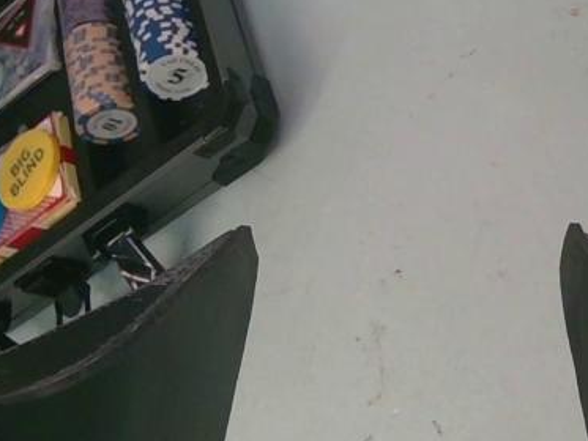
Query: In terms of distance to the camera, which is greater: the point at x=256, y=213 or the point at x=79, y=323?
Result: the point at x=256, y=213
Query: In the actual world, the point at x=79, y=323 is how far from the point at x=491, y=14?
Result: 30.6 cm
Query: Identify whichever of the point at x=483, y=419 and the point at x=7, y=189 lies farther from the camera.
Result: the point at x=7, y=189
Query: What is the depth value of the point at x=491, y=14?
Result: 34.6 cm
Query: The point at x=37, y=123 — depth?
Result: 47.3 cm
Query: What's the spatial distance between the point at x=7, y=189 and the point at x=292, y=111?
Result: 17.9 cm
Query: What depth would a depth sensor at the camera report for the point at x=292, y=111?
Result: 41.4 cm
